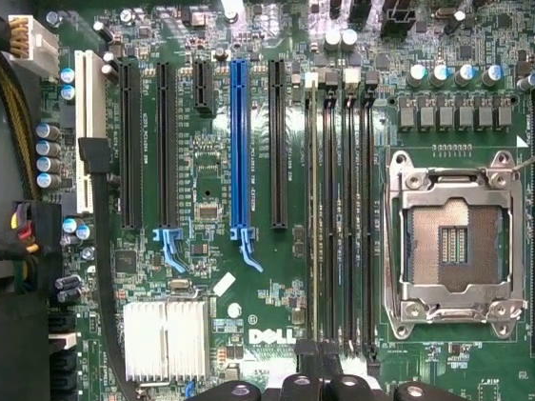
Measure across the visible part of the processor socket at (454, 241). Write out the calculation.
Actual size ≈ 8.2 cm
Edges: (454, 169), (454, 322)
Size in pixels = 322 − 169 = 153 px
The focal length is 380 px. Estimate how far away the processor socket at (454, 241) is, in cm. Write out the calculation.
Distance from the camera = focal length × actual size ÷ size in pixels = 380 × 8.2 ÷ 153 = 20.4 cm
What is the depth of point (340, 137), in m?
0.204
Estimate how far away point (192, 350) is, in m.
0.200
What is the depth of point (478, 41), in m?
0.203
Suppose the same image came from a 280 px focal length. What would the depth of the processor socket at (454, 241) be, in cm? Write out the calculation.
Distance from the camera = focal length × actual size ÷ size in pixels = 280 × 8.2 ÷ 153 = 15.0 cm
